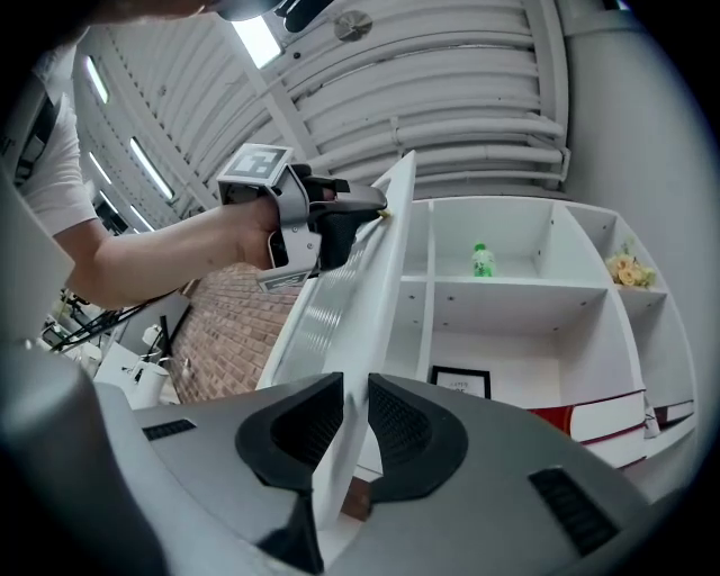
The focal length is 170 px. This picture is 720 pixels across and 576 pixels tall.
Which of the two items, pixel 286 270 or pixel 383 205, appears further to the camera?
pixel 383 205

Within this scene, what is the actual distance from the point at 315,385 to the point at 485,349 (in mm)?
488

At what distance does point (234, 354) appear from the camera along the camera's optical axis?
32.01 inches

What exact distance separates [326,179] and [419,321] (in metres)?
0.392

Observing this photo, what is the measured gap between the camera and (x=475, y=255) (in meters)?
0.398

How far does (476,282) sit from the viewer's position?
0.892 feet

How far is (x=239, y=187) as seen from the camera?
0.137 meters

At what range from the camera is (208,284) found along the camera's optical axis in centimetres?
164.7

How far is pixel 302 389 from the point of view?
3.15 inches

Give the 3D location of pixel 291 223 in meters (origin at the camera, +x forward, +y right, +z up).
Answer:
(0.153, -0.064, 0.065)

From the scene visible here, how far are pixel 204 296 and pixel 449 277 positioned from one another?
2.229 meters

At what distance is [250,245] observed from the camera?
151mm

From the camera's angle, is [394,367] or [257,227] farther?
[394,367]

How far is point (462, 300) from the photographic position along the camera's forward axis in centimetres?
32.1

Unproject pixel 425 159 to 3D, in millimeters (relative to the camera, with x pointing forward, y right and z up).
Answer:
(796, 390, 751)

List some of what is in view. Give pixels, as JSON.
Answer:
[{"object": "door", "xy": [360, 291]}]

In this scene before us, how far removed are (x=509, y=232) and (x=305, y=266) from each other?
2.086ft

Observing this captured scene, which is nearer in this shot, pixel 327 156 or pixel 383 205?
pixel 383 205
